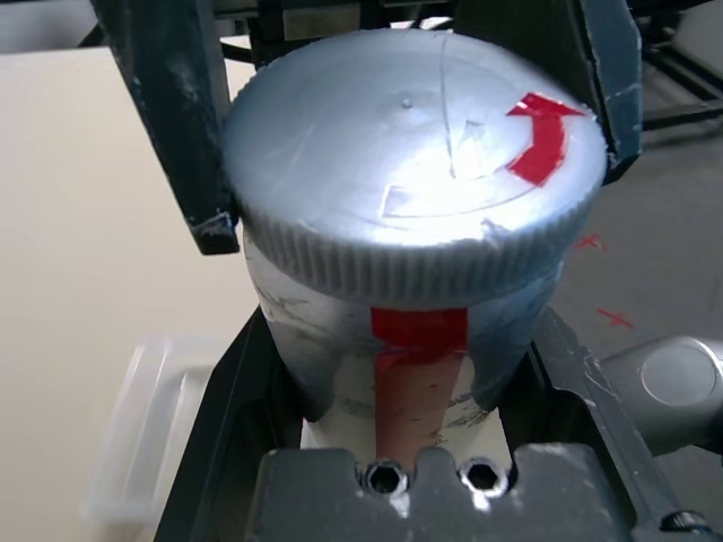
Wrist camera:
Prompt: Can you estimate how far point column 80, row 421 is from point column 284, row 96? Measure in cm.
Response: 27.1

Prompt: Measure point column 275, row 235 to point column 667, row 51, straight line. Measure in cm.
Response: 208.5

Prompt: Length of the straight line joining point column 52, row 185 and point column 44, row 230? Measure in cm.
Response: 6.6

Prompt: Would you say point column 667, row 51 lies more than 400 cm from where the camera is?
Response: no

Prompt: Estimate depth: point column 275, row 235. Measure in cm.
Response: 5.9

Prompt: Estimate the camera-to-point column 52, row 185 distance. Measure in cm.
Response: 41.0

